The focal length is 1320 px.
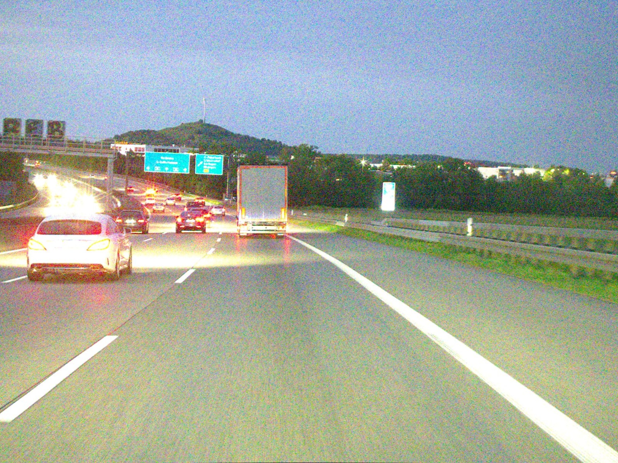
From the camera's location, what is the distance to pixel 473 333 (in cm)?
1626

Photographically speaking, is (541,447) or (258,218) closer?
(541,447)

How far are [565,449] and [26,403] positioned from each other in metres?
4.15

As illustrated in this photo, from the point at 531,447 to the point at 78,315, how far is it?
10.9 metres

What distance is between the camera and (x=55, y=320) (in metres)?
17.7

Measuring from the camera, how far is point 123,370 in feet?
40.5

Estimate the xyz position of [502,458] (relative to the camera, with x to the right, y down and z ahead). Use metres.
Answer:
(1.19, 1.38, 8.14)

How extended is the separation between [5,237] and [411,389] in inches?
1489

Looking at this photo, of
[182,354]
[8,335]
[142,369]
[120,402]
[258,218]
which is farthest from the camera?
[258,218]

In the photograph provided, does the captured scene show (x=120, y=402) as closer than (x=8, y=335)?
Yes

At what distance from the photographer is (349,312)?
63.7ft

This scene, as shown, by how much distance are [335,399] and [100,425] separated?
6.96 feet

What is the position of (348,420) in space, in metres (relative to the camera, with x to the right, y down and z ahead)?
(0.29, 1.36, 9.58)

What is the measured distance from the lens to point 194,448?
840 centimetres

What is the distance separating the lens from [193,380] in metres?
11.7

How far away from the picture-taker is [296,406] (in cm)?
1020

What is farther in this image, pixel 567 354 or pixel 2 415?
pixel 567 354

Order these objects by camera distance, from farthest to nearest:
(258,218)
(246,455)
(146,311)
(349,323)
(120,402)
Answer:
(258,218) → (146,311) → (349,323) → (120,402) → (246,455)

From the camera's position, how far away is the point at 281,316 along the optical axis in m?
18.7

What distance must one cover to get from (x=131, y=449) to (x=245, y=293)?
15.2 metres

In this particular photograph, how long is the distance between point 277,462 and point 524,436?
1899 millimetres

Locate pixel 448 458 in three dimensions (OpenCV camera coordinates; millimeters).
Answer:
(865, 1400, 8238)

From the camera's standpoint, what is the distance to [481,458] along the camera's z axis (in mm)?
8089
